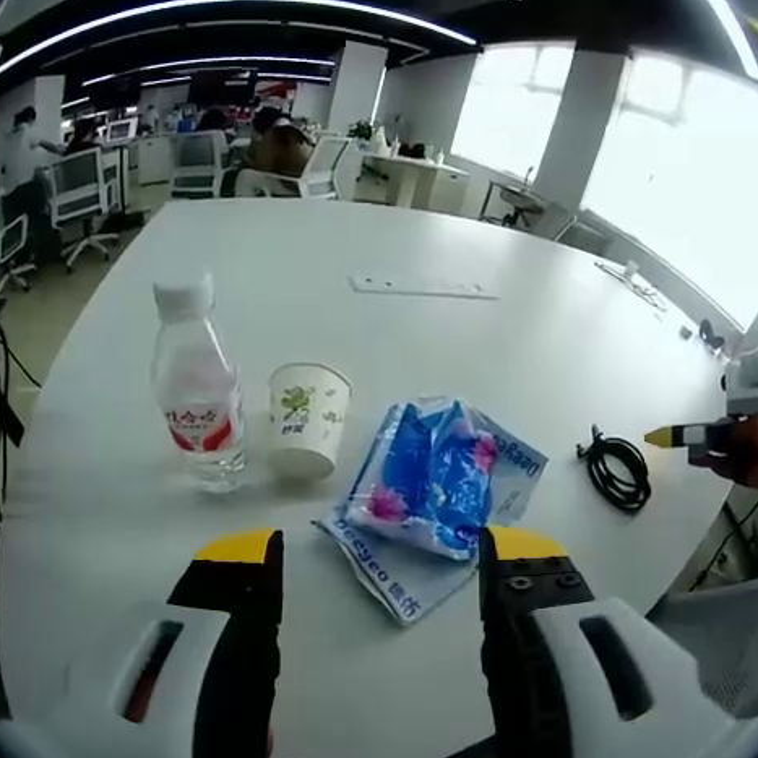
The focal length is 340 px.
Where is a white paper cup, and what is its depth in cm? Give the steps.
Pixel: (309, 391)
Opposite edges: (303, 477), (312, 364)
Span in the image = √((312 − 303)² + (477 − 364)²) = 113 px
True span ≈ 9.2 cm
Distance = focal length × true span / span in the image = 340 × 9.2 / 113 = 27.7 cm
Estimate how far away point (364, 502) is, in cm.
24.4
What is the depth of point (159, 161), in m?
3.321
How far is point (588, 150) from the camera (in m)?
2.031
